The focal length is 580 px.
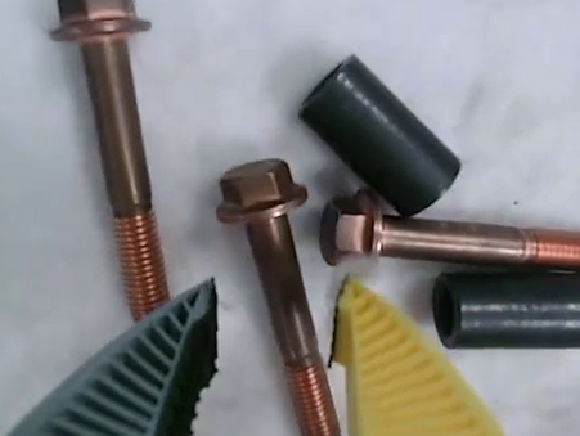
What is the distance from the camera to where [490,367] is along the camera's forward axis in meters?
0.143

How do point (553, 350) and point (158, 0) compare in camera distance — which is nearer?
point (158, 0)

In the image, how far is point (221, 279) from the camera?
5.14 inches

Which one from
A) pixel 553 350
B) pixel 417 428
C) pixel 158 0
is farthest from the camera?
pixel 553 350

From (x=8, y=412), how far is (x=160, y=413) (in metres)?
0.065

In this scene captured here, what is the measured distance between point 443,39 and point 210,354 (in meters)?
0.081

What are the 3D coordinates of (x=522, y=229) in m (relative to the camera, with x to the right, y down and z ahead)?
(0.050, 0.002, 0.129)

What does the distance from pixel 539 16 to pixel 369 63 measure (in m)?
0.036

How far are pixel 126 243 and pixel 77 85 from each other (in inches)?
1.35

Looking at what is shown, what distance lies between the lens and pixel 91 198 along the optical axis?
0.404 ft

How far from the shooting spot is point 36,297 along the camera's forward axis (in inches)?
5.00

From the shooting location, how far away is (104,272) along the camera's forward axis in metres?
0.127

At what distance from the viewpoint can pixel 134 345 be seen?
104 mm

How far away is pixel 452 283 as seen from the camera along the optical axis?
12.8 cm

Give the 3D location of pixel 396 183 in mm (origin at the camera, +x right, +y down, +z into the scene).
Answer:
(21, -7, 117)

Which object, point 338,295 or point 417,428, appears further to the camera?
point 338,295

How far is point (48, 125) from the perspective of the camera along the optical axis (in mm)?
118

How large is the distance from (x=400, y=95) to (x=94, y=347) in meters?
0.088

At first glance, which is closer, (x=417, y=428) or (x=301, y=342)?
(x=417, y=428)

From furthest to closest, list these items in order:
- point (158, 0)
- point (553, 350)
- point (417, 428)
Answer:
point (553, 350) → point (158, 0) → point (417, 428)

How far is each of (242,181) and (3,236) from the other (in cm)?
5.5

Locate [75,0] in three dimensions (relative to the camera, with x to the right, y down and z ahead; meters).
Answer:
(-0.039, -0.040, 0.103)

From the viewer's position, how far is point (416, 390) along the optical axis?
9.8 cm
